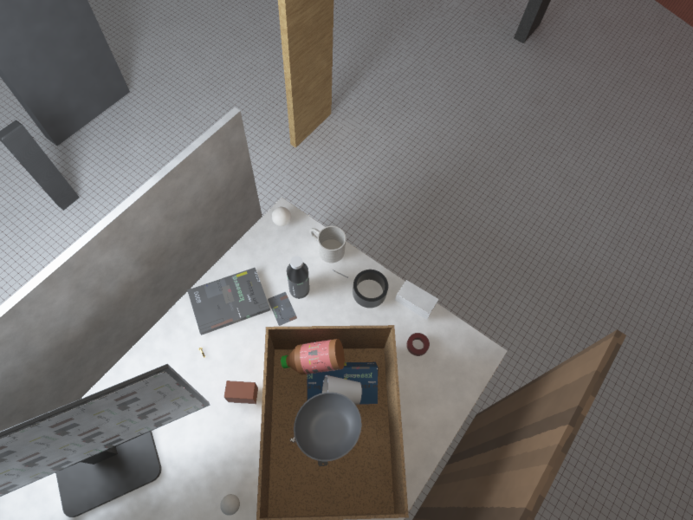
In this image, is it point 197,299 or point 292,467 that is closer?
point 292,467

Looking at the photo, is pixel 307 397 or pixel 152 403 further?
pixel 307 397

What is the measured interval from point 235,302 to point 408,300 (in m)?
0.466

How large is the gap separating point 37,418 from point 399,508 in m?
0.715

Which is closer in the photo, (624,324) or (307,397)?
(307,397)

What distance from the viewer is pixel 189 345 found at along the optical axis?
1.282 meters

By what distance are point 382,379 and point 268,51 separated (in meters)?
2.114

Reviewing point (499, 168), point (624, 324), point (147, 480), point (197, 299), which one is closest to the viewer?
point (147, 480)

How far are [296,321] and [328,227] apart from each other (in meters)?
0.274

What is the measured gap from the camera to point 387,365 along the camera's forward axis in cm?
122.8

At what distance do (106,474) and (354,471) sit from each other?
1.878ft

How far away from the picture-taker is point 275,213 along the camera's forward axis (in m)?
1.412

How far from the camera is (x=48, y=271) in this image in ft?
3.482

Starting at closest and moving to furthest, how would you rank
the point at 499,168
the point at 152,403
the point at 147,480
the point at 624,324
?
1. the point at 152,403
2. the point at 147,480
3. the point at 624,324
4. the point at 499,168

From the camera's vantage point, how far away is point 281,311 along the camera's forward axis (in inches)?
52.51

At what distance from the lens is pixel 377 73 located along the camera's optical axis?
105.04 inches

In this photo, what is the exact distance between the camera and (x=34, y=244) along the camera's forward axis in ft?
6.946

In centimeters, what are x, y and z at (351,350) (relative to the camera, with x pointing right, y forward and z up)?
(1.3, 129.1, -23.8)

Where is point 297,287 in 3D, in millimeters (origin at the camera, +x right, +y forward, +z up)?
(-128, 1282, -71)

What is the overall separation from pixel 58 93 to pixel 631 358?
8.903ft

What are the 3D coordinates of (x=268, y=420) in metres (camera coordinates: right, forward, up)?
(-0.180, 1.139, -0.373)

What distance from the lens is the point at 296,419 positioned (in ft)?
3.555

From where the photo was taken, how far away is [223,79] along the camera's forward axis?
8.526 feet
